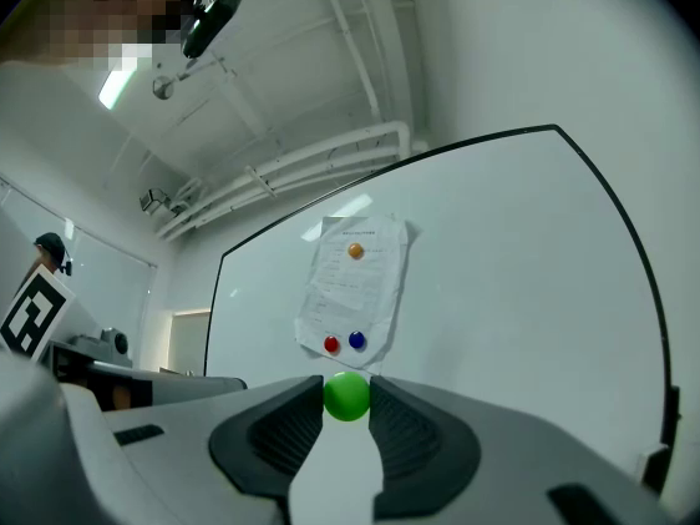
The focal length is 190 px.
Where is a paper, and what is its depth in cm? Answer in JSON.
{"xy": [353, 294], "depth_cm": 35.5}
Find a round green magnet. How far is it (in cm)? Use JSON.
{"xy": [346, 392], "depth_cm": 11.3}
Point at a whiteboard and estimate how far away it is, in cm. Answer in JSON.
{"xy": [507, 251], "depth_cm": 23.5}
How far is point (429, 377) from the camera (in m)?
0.250
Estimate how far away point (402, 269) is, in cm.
31.8
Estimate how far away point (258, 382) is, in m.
0.422
